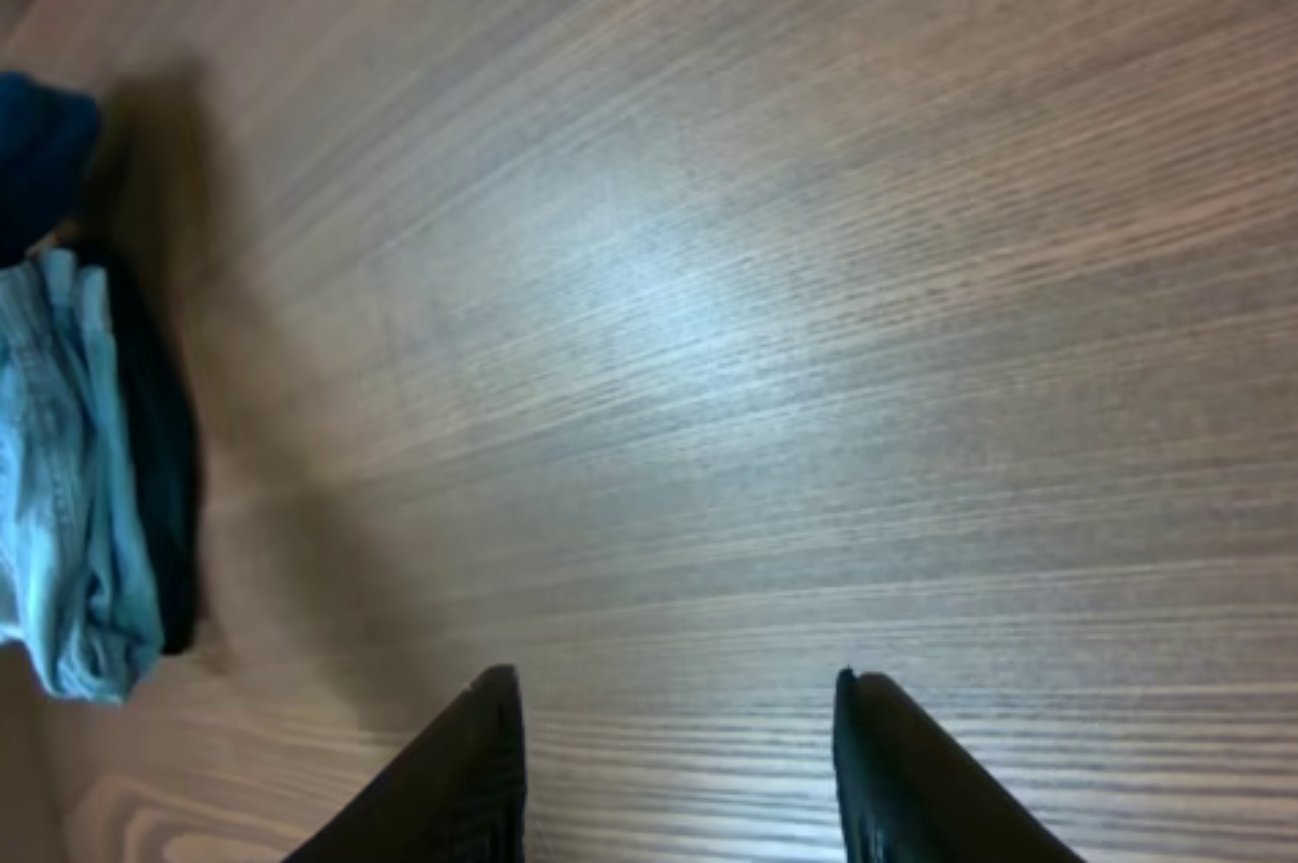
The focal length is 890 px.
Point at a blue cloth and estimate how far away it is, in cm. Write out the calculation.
Location: (47, 555)
Endpoints: (4, 270), (73, 696)
Apparent size = sqrt((73 - 4)^2 + (696 - 270)^2) = 432 px
True size ≈ 25.3 cm
Distance from the camera = focal length * true size / apparent size = 890 * 25.3 / 432 = 52.1 cm
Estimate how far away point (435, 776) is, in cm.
6.7
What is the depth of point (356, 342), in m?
0.439
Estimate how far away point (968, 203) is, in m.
0.262
